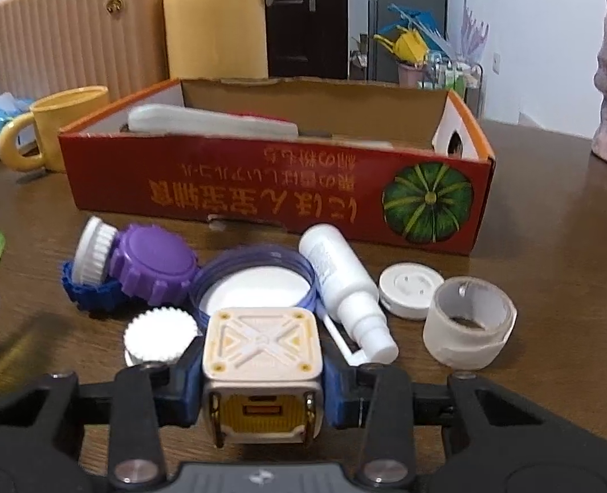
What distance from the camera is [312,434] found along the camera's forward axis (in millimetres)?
119

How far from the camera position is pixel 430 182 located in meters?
0.254

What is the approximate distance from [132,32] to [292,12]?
426.8 cm

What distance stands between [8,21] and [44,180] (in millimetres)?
324

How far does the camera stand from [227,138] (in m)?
0.265

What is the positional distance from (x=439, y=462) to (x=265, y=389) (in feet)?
0.290

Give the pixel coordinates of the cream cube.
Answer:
[263,339]

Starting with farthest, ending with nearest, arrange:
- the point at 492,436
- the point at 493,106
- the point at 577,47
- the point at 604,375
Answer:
the point at 493,106 > the point at 577,47 > the point at 604,375 > the point at 492,436

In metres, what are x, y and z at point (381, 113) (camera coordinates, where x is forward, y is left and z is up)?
(0.455, -0.089, 0.148)

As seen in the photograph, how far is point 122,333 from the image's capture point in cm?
21.0

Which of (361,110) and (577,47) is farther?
(577,47)

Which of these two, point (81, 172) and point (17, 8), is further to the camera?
point (17, 8)

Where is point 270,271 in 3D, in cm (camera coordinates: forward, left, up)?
(25.0, 1.9, -1.4)

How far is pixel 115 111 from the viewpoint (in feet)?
1.196

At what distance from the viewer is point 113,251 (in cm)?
21.9

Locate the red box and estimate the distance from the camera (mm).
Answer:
(278, 191), 281 mm

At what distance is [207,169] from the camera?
0.925 feet

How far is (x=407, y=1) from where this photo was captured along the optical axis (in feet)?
8.320

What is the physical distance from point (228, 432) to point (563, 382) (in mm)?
171
